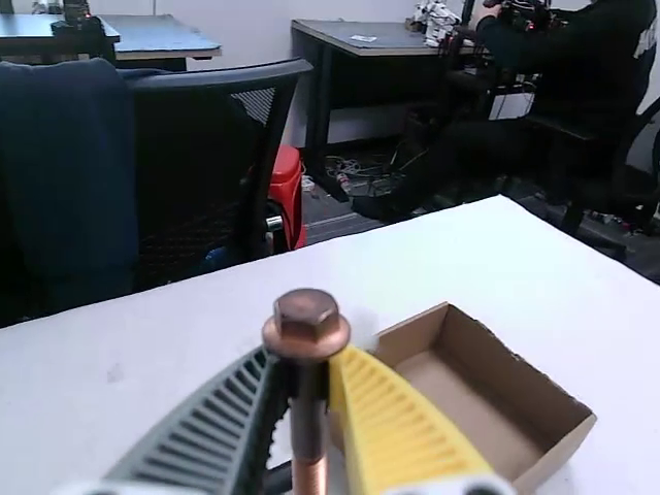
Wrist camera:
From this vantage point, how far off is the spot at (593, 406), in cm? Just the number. 46.8
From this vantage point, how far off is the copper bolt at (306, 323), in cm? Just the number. 11.2
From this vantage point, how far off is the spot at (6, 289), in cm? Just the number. 61.3
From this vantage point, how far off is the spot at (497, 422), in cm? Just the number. 43.3
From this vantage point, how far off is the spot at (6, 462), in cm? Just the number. 35.9
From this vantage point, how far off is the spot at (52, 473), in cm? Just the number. 35.5
